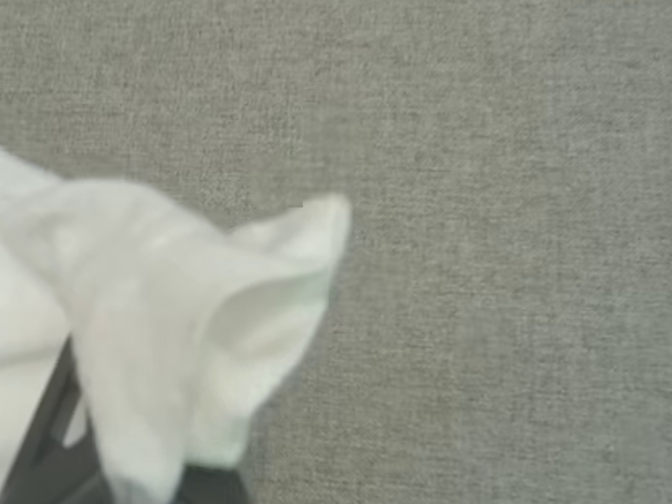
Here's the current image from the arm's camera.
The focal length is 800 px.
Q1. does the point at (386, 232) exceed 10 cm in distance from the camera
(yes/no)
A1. yes

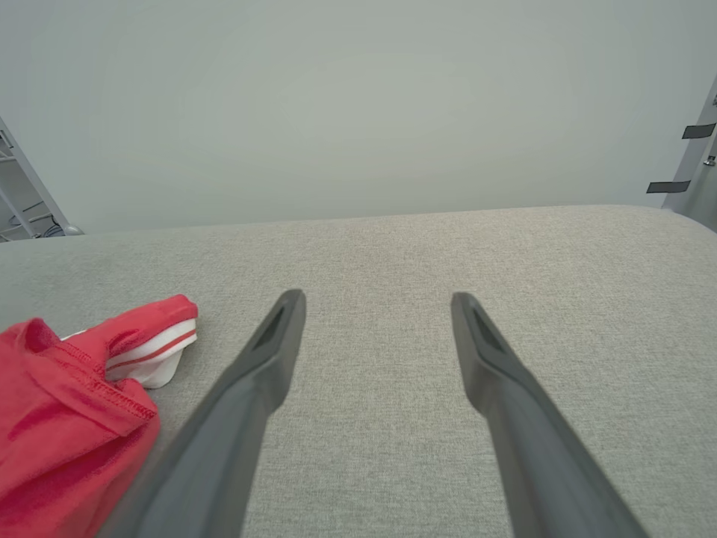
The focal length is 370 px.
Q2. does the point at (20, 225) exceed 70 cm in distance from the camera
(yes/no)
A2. yes

